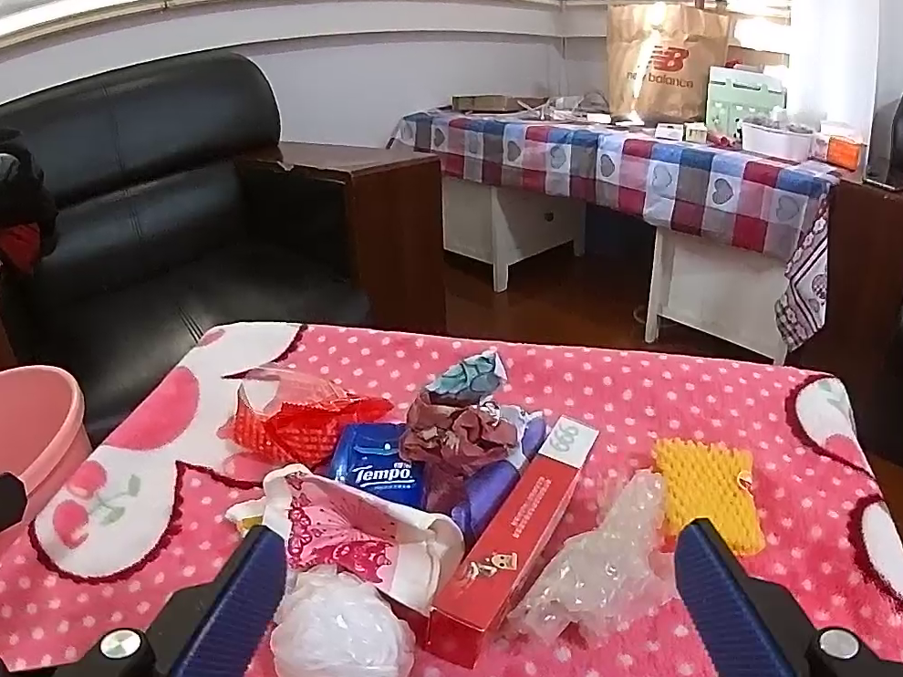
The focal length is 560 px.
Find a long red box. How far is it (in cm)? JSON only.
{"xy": [520, 541], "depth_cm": 23.2}
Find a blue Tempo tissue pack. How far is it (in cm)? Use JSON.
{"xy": [383, 473], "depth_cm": 28.4}
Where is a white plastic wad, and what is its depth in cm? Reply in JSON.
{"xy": [342, 641], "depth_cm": 17.8}
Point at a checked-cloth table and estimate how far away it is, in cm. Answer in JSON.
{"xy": [625, 167], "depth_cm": 121.6}
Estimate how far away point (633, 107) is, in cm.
147.1
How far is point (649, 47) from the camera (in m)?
1.38
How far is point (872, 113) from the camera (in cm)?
117.5
